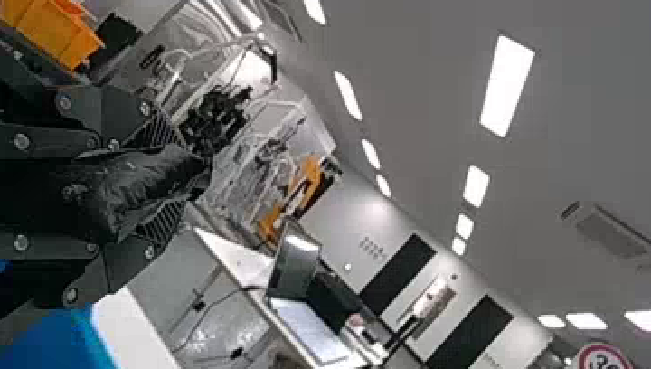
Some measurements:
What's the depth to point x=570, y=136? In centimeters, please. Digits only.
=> 306.6
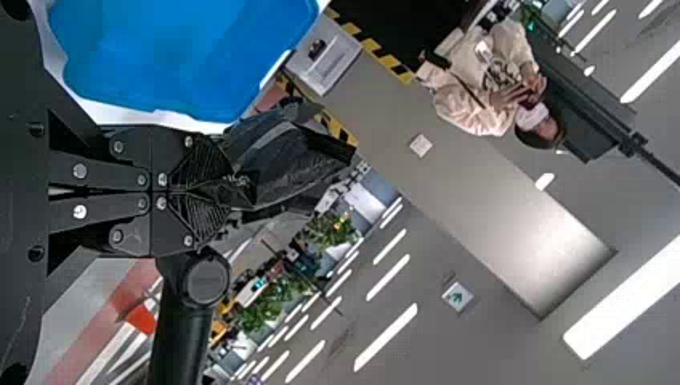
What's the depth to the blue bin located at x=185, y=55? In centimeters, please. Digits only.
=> 48.5
